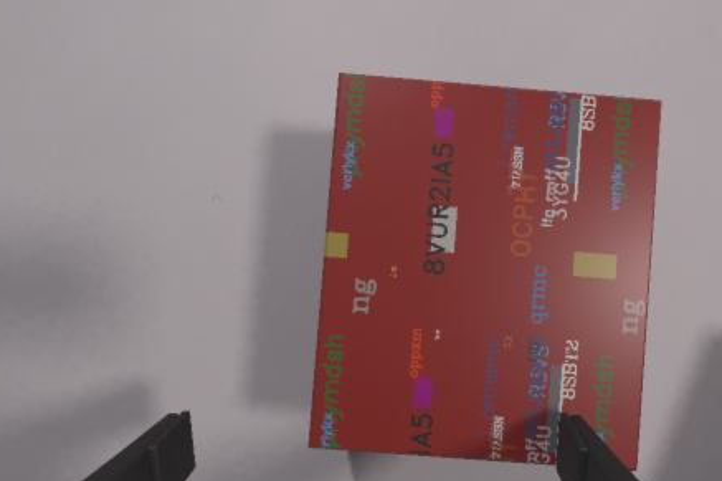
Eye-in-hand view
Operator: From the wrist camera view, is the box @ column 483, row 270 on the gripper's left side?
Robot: no
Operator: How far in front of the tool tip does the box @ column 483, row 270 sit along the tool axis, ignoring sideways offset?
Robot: 1 centimetre
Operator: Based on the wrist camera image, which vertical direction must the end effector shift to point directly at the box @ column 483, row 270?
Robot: up
